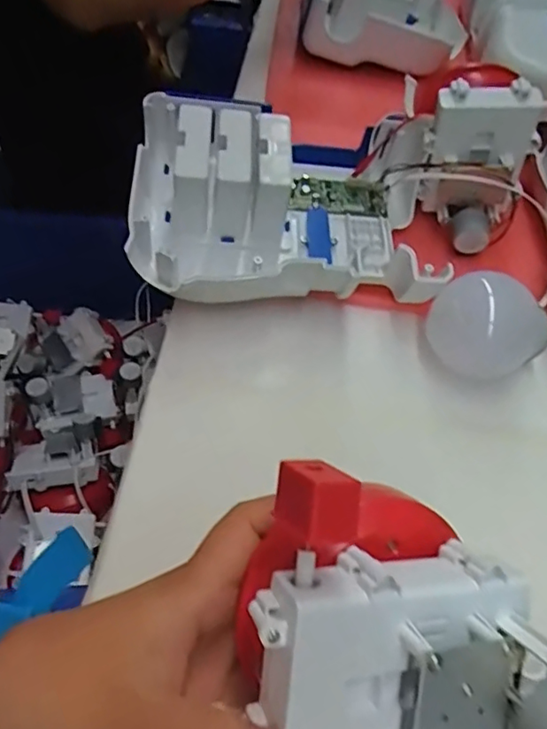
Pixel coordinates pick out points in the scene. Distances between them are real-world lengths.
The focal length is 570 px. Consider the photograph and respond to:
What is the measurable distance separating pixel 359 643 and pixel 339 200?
0.992ft

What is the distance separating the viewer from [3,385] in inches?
24.32

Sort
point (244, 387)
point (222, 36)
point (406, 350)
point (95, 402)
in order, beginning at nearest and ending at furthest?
point (244, 387)
point (406, 350)
point (95, 402)
point (222, 36)

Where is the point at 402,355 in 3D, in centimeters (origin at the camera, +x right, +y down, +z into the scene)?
(7.7, -0.6, 34.3)

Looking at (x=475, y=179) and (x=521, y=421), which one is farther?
(x=475, y=179)

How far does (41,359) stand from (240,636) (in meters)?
0.535

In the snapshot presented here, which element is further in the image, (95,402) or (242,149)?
(95,402)

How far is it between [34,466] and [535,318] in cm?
47.2

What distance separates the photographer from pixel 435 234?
0.399m

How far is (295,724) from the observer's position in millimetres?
156

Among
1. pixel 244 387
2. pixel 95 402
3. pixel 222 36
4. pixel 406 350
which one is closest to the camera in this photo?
pixel 244 387

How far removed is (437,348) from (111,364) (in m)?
0.422

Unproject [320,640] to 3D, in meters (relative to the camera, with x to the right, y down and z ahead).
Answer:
(0.013, 0.075, 0.155)

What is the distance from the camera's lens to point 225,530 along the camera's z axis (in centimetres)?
20.7

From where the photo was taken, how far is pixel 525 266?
1.320 ft

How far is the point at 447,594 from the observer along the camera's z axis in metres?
0.168

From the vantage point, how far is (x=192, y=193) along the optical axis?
12.77 inches

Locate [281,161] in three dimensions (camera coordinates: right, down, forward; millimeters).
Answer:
(4, -116, 325)

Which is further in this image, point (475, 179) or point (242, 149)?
point (475, 179)

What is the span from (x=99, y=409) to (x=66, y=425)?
0.037 meters

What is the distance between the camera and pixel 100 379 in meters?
0.647

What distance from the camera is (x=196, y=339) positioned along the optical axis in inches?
12.84

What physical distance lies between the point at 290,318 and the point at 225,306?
0.130 feet
